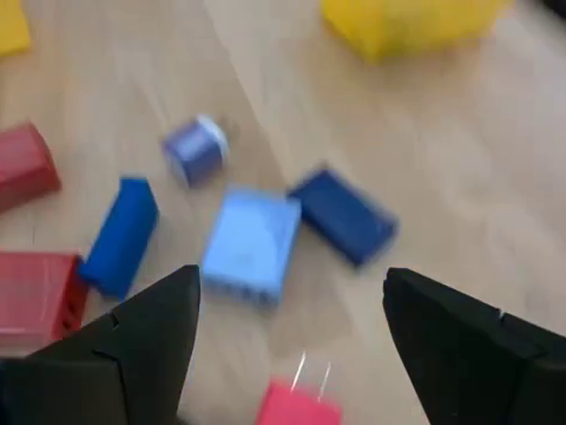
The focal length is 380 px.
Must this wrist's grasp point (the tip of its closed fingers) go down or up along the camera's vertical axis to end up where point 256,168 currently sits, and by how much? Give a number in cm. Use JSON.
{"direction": "up", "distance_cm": 4.9}

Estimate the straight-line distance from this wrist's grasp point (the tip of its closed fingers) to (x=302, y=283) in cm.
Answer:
11.1

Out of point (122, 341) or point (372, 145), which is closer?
point (122, 341)

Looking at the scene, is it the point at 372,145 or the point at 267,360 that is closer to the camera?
the point at 267,360

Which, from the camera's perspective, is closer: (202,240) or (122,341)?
(122,341)

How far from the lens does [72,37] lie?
1.091 feet

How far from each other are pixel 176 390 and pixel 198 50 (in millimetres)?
308

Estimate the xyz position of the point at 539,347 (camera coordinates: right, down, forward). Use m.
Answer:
(0.041, 0.021, 0.063)

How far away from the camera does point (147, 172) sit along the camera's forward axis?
255 millimetres

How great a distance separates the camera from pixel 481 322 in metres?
0.071

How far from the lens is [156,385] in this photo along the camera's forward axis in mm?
71

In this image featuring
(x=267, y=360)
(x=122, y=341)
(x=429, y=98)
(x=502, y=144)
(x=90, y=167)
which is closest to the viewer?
(x=122, y=341)

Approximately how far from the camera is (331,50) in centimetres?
33.2

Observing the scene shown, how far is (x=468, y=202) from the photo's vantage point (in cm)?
25.3

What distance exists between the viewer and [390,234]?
0.227 m

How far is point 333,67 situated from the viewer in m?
0.320

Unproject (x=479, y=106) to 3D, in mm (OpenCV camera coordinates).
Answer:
(149, -80, 301)

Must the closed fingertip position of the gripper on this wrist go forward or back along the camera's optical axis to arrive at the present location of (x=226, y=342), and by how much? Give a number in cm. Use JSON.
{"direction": "forward", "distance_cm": 8.9}

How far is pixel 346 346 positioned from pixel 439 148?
0.158 metres

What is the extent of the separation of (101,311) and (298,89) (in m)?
0.215

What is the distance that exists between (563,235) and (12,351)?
32.2 cm

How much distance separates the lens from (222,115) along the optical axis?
0.287 meters

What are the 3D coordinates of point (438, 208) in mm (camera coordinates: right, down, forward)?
(98, -3, 250)

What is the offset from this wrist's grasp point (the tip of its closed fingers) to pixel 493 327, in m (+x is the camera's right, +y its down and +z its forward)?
(0.035, 0.001, -0.040)

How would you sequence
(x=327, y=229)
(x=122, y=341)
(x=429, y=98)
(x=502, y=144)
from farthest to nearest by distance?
(x=429, y=98) → (x=502, y=144) → (x=327, y=229) → (x=122, y=341)

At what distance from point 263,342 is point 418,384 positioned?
12.2 centimetres

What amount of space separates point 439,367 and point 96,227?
21.4 cm
